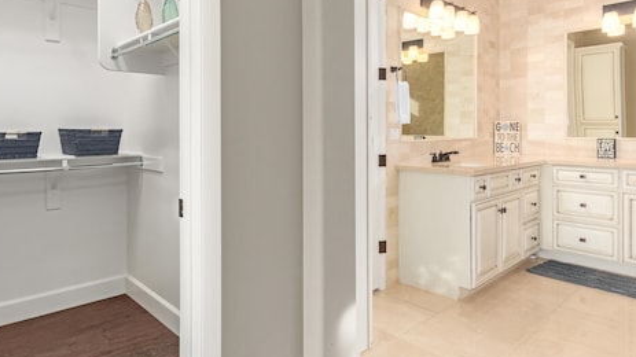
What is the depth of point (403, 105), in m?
3.234
